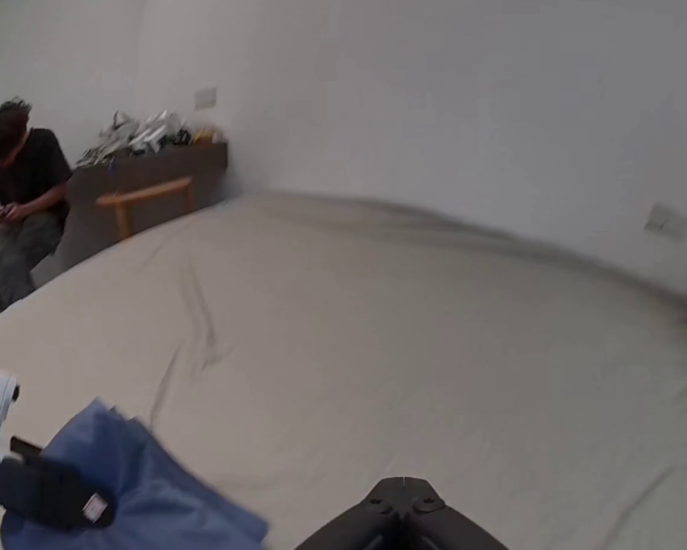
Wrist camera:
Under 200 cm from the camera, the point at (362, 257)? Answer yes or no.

yes

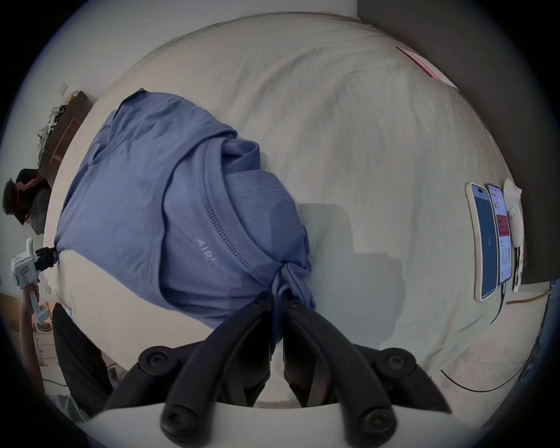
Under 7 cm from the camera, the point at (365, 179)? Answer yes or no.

no

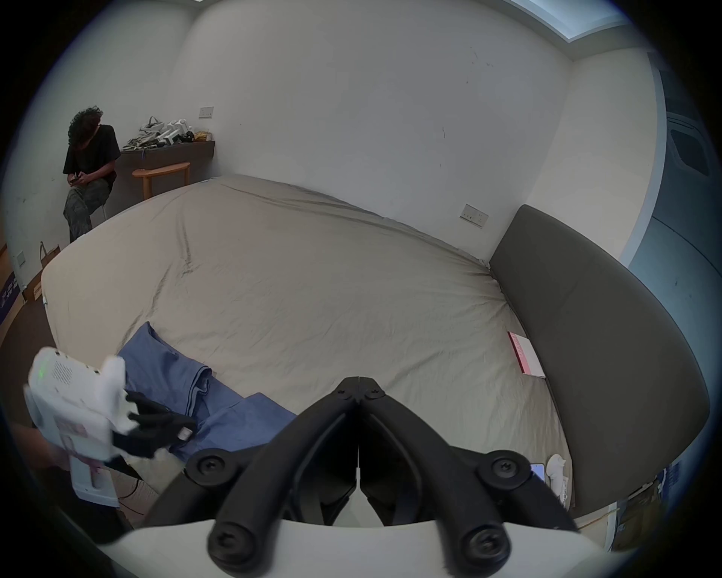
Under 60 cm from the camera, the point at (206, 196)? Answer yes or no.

no

